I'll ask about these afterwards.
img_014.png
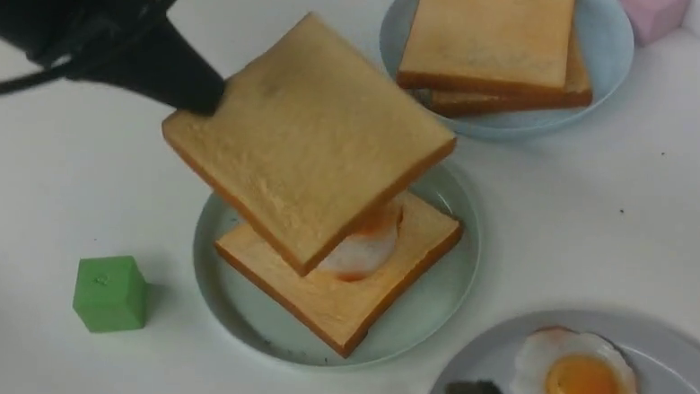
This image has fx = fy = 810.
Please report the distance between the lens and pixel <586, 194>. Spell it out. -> Fifty-six centimetres.
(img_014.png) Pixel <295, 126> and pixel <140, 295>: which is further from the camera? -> Pixel <140, 295>.
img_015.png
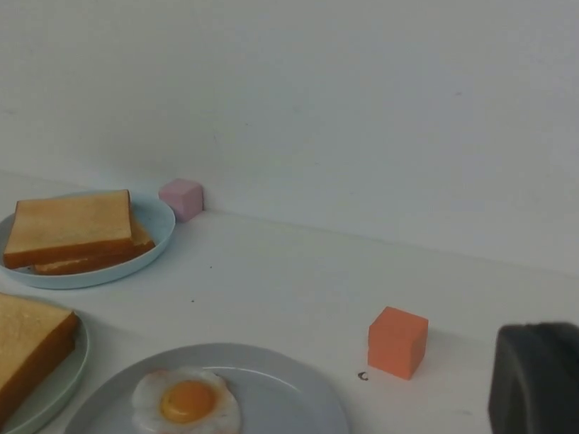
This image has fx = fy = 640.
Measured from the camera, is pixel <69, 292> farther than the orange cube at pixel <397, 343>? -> Yes.
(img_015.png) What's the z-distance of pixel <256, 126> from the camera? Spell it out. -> Sixty-eight centimetres.
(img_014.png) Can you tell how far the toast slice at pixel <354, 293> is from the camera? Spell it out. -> Fifty centimetres.
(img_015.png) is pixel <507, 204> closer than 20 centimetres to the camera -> No.
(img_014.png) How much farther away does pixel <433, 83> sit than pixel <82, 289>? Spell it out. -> Ten centimetres.
